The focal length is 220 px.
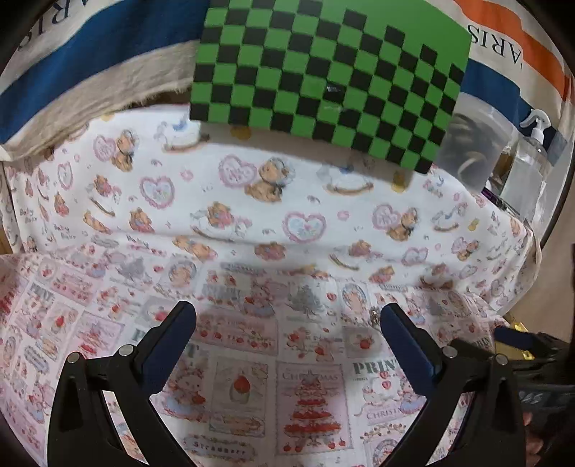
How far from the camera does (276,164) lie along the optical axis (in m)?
0.155

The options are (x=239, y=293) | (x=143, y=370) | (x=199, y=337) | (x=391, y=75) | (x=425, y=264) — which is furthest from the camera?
(x=425, y=264)

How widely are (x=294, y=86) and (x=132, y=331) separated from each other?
201 millimetres

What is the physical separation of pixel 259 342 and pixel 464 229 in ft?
0.810

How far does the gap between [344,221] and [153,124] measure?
0.587 feet

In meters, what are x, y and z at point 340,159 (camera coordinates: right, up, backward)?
(0.041, 0.060, -0.154)

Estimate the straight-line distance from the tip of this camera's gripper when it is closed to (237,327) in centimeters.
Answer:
5.9

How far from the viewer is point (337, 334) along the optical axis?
177 millimetres

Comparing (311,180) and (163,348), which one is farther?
(311,180)

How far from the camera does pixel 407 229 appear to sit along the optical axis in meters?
0.191

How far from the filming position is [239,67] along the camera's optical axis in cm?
9.6

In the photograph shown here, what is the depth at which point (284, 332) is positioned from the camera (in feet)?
0.554

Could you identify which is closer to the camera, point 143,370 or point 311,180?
point 143,370

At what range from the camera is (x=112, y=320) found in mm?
128

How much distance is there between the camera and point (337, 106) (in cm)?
11.2

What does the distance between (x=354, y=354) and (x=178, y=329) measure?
143mm

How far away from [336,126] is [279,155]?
4.8 cm

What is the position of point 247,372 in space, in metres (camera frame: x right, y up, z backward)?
(-0.027, -0.093, -0.133)

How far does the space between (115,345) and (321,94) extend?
0.220 meters

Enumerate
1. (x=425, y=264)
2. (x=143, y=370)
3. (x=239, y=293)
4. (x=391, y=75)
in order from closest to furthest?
(x=143, y=370) < (x=391, y=75) < (x=239, y=293) < (x=425, y=264)

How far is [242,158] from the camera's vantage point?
0.151 m

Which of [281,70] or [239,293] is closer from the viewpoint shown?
[281,70]

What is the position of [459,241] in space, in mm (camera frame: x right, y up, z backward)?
(208, -2, -206)

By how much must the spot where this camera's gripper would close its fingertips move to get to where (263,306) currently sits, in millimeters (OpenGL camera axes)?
(-19, -23, -54)

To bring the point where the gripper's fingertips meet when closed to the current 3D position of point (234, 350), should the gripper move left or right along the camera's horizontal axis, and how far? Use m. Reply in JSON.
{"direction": "left", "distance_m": 0.037}

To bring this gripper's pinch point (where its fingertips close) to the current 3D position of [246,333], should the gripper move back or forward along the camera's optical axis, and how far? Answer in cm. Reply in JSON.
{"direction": "forward", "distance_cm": 2.9}

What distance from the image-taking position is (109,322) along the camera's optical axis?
126mm
